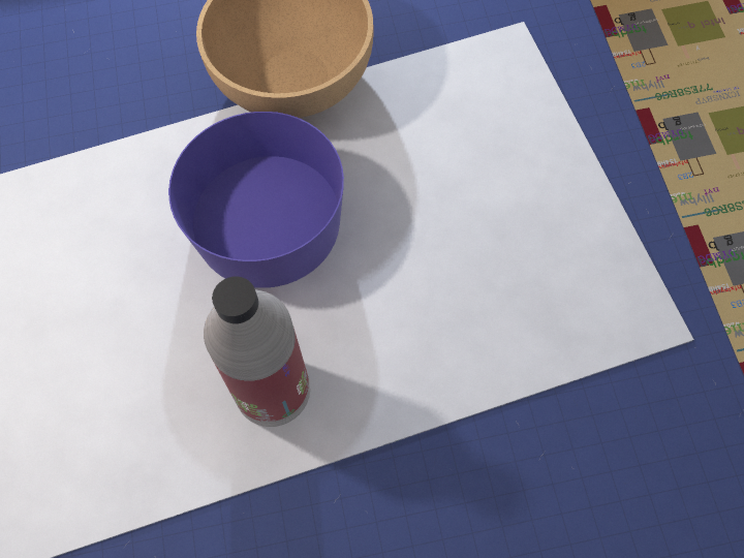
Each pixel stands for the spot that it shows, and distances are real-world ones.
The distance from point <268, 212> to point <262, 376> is 23.4 centimeters.
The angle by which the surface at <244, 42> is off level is 43°.
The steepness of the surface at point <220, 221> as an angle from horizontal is 0°.
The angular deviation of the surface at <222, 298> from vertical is 90°.
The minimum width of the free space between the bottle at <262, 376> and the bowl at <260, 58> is 22.1 centimeters.
